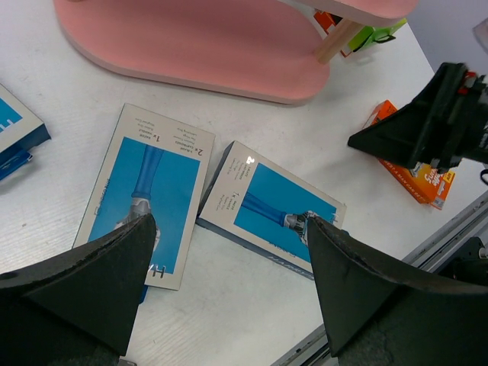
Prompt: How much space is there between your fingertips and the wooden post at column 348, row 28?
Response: From the end effector fingertips to the wooden post at column 348, row 28 it is 15.4 in.

